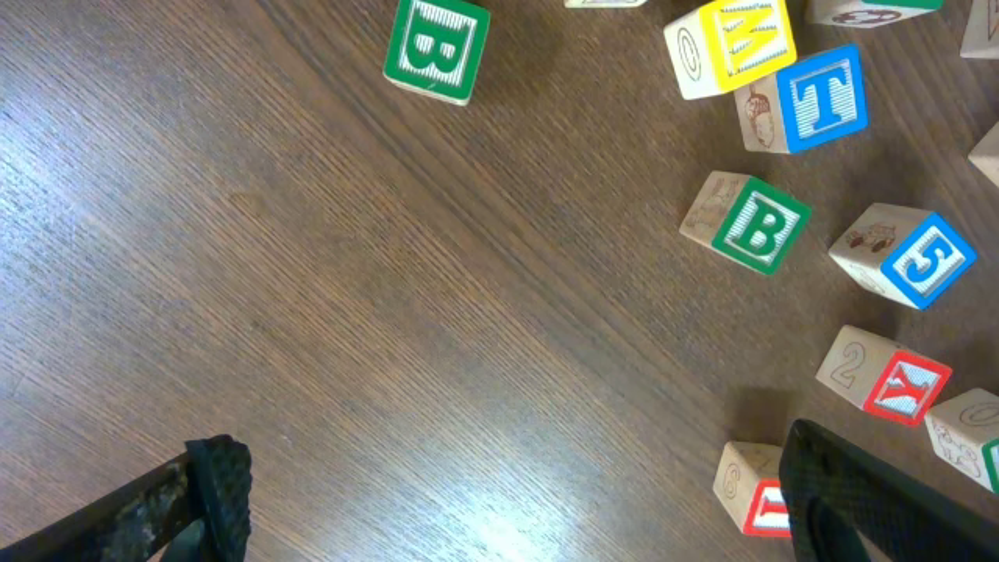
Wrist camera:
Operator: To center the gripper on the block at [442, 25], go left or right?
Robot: left
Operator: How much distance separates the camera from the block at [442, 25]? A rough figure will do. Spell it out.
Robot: seventeen centimetres
